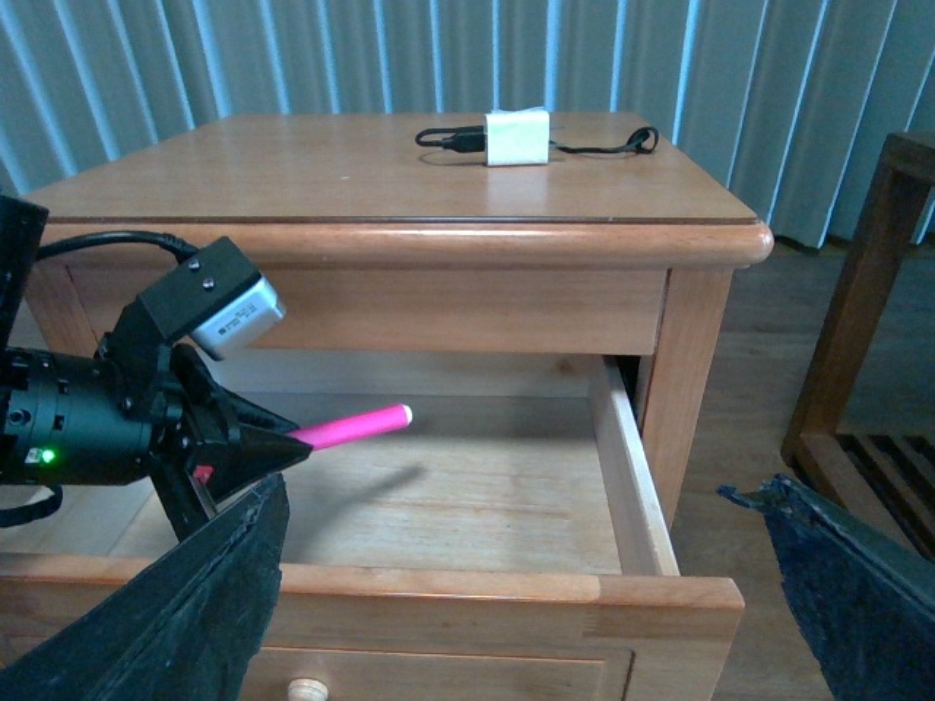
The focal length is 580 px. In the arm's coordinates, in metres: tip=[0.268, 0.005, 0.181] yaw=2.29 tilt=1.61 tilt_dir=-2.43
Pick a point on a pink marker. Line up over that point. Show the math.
Pink marker: at (357, 425)
Spot straight below the gripper: below the picture
Gap right in the picture ≈ -0.079 m
Gap up in the picture ≈ 0.212 m
Picture right, in the arm's axes = (cos(yaw), sin(yaw)) = (cos(2.29), sin(2.29)) = (-0.659, 0.752)
Picture up, in the arm's axes = (-sin(yaw), cos(yaw)) = (-0.752, -0.659)
Move = gap right × picture right + gap up × picture up = -0.079 × (-0.659, 0.752) + 0.212 × (-0.752, -0.659) = (-0.107, -0.199) m
Goal = tip + move = (0.268, 0.005) + (-0.107, -0.199) = (0.161, -0.194) m
Length of the move = √((-0.107)² + (-0.199)²) = 0.226 m
Lined up to begin with (within 0.02 m)? 0.226 ≥ 0.02, so no
